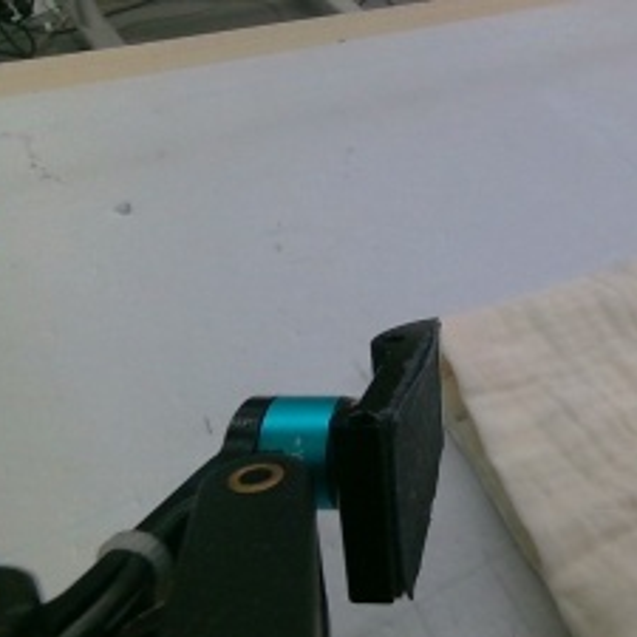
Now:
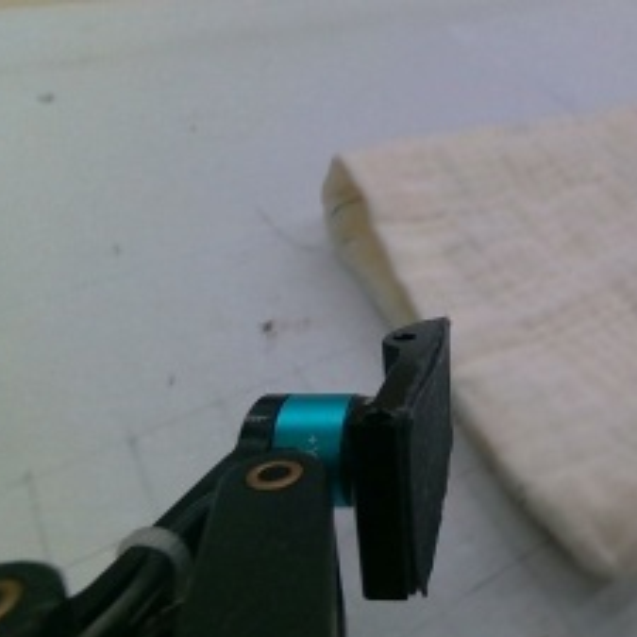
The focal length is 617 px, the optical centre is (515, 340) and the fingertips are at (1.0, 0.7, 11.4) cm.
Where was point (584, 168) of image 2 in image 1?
out of view
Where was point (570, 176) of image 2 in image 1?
out of view
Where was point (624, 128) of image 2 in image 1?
out of view
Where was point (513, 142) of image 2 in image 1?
[613, 282]
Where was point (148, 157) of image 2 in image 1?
[232, 288]
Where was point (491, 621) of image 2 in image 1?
out of view
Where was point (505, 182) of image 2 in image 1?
[603, 332]
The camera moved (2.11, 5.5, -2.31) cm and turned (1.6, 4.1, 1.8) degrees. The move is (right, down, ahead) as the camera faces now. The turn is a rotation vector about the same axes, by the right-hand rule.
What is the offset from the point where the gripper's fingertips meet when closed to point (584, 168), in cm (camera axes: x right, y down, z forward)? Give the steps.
Match in image 1: out of view, so can't triangulate
Depth ≈ 21.7 cm
Right of the camera = (x - centre x) * depth / focal length = (584 - 515) * 21.7 / 617 = 2.4 cm
Down from the camera = (y - centre y) * depth / focal length = (168 - 340) * 21.7 / 617 = -6.0 cm
Offset = (right, down, depth) - fingertips = (2.4, -6.0, 21.7) - (1.0, 0.7, 11.4) = (1.4, -6.7, 10.3) cm
Is that point where the fingertips would close? no
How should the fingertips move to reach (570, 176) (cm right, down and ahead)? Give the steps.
Match in image 1: out of view, so can't triangulate
Depth ≈ 21.2 cm
Right of the camera = (x - centre x) * depth / focal length = (570 - 515) * 21.2 / 617 = 1.9 cm
Down from the camera = (y - centre y) * depth / focal length = (176 - 340) * 21.2 / 617 = -5.6 cm
Offset = (right, down, depth) - fingertips = (1.9, -5.6, 21.2) - (1.0, 0.7, 11.4) = (0.9, -6.3, 9.8) cm
Is that point where the fingertips would close? no
